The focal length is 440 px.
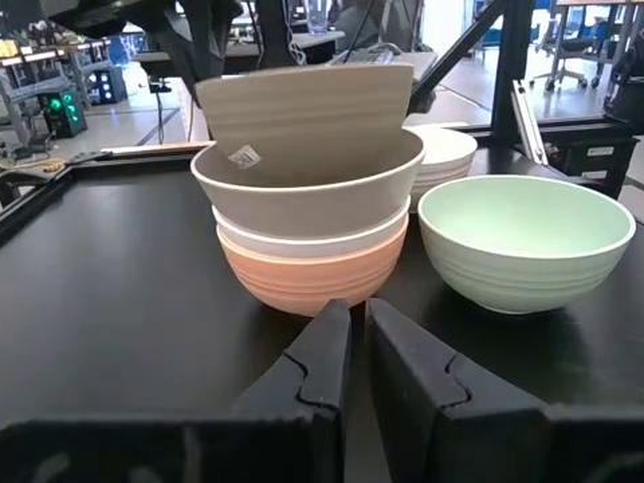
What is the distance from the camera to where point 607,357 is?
30.1 centimetres

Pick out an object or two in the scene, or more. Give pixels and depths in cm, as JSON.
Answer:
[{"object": "beige-grey bowl", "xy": [307, 110], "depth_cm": 25.4}]

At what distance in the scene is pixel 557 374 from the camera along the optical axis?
0.951ft

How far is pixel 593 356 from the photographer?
302 millimetres

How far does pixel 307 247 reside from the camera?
0.875ft

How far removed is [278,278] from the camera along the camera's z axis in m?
0.278

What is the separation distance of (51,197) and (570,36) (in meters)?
5.725

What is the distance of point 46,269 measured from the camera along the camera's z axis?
45.3 centimetres

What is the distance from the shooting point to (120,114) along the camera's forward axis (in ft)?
17.222

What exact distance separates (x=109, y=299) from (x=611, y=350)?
41.3cm

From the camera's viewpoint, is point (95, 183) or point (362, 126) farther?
point (95, 183)

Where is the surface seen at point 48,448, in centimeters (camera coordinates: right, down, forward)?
(-2.3, 1.7, 3.5)

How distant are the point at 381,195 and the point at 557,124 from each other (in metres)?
0.676

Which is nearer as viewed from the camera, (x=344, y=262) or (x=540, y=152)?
(x=344, y=262)

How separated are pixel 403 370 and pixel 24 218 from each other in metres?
0.652

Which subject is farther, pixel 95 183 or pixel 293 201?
pixel 95 183

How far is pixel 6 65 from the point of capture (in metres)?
4.034

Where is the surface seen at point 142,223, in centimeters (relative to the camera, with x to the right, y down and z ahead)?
(-22.5, -2.3, 54.1)
